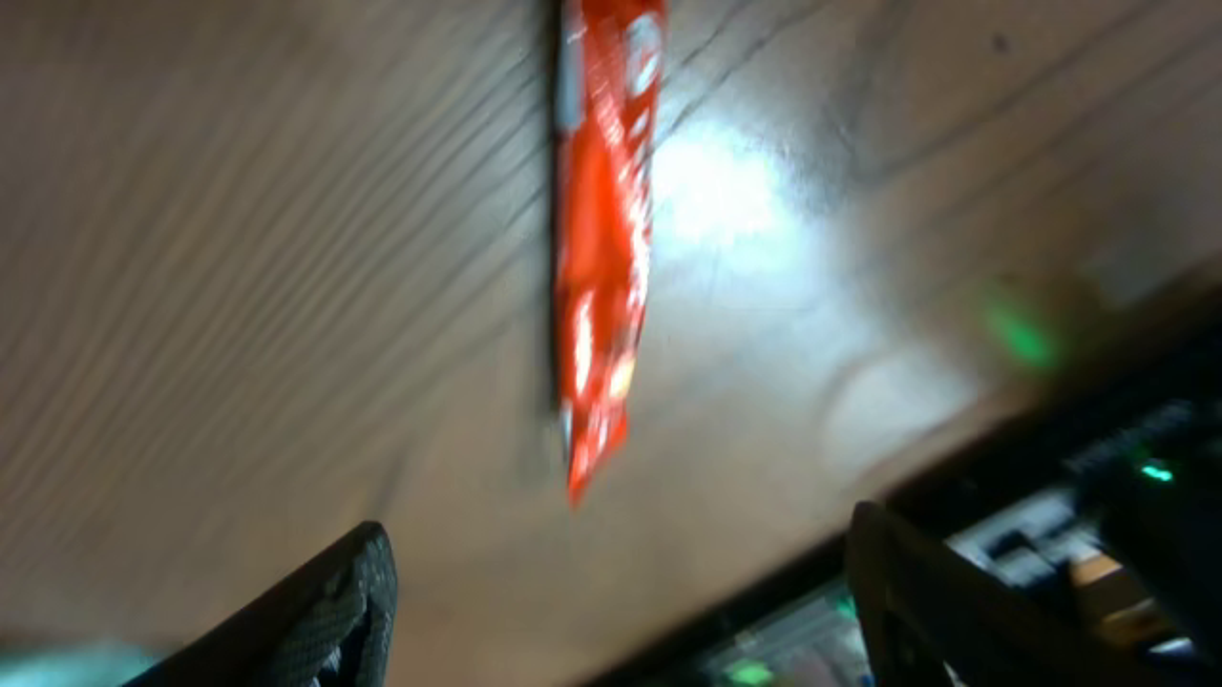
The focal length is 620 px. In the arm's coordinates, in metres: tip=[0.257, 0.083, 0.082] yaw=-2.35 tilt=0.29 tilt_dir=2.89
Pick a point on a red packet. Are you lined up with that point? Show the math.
Red packet: pixel (608, 79)
Where the gripper would land: (557, 269)
Offset right in the image ≈ 0.013 m
Offset up in the image ≈ 0.048 m
Image right, in the arm's axes = (cos(yaw), sin(yaw)) = (cos(-2.35), sin(-2.35)) = (-0.703, -0.711)
Image up, in the arm's axes = (-sin(yaw), cos(yaw)) = (0.711, -0.703)
Move = offset right × image right + offset up × image up = 0.013 × (-0.703, -0.711) + 0.048 × (0.711, -0.703) = (0.025, -0.043) m
Target = tip + move = (0.257, 0.083) + (0.025, -0.043) = (0.282, 0.040) m
Distance to move = √(0.025² + (-0.043)²) = 0.050 m
Lined up (within 0.02 m)? 0.050 ≥ 0.02, so no
